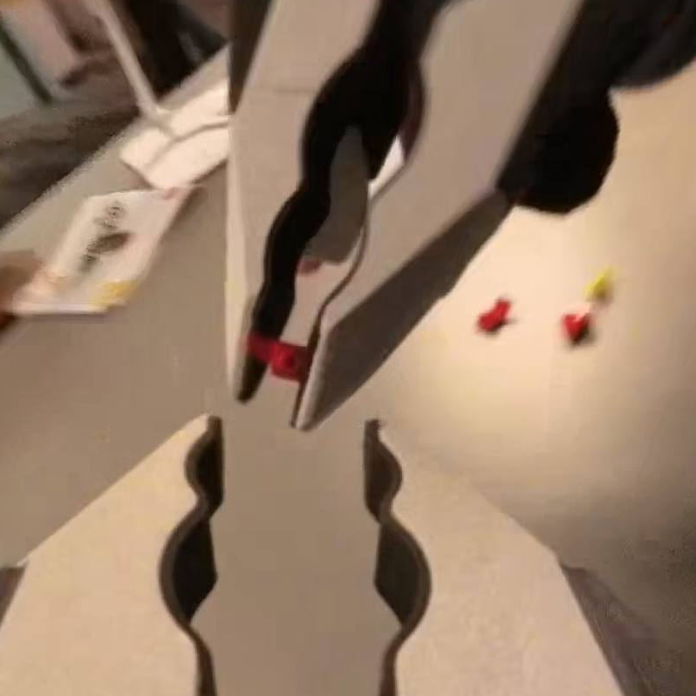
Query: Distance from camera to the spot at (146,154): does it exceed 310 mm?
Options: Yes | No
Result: Yes
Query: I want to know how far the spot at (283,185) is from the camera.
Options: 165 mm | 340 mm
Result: 165 mm
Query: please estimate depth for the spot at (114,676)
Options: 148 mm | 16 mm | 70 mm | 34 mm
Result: 70 mm
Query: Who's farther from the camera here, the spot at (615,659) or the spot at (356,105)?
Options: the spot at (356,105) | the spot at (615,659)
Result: the spot at (356,105)
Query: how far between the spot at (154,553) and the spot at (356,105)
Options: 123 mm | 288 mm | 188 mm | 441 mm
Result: 123 mm
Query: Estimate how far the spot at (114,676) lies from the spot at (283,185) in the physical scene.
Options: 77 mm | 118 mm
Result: 118 mm
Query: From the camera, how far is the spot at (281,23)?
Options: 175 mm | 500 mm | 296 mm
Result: 175 mm
